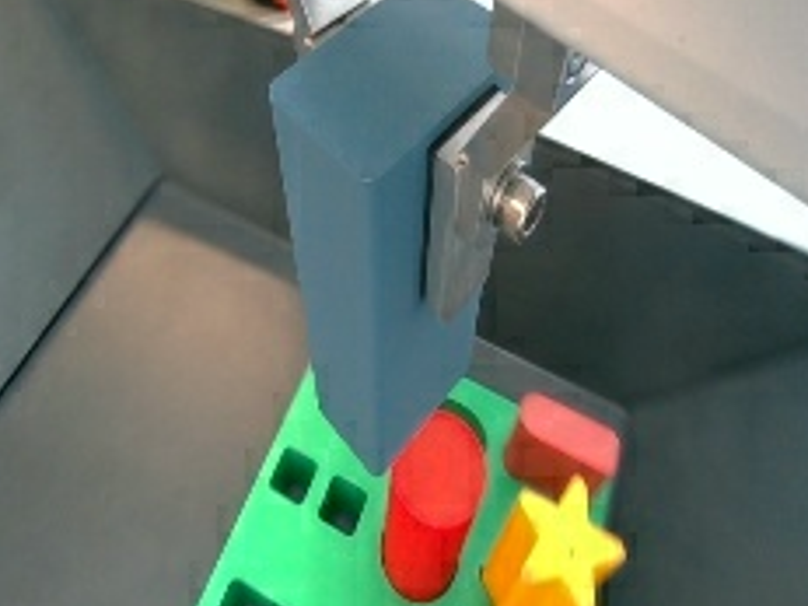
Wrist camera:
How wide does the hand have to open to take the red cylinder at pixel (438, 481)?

4.3 centimetres.

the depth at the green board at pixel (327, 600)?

35.0 centimetres.

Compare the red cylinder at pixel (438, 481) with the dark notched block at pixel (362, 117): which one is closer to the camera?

The dark notched block.

